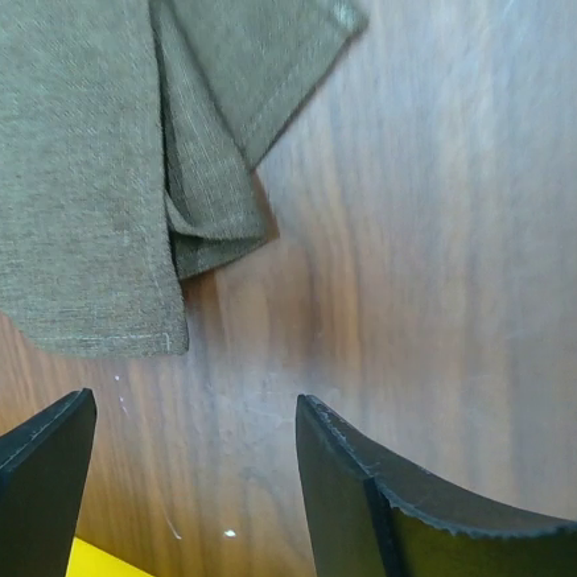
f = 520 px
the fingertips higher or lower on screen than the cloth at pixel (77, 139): Lower.
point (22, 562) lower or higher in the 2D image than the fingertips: Lower.
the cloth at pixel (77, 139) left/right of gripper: Left.
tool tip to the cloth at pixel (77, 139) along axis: 3.8 inches.
